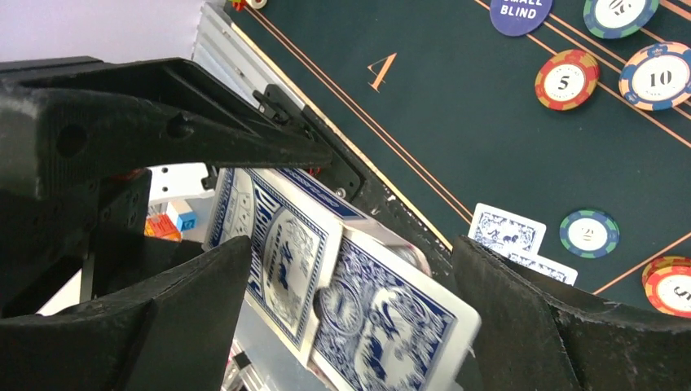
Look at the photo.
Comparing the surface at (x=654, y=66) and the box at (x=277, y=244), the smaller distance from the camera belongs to the box at (x=277, y=244).
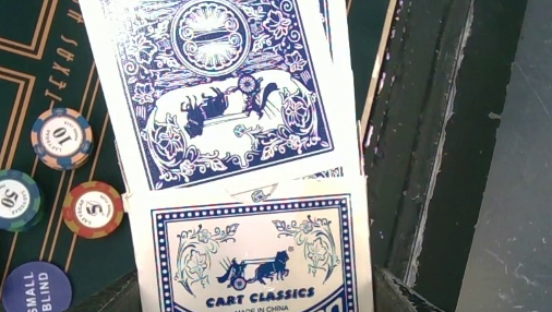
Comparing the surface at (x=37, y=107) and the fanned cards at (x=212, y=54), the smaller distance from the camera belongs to the fanned cards at (x=212, y=54).
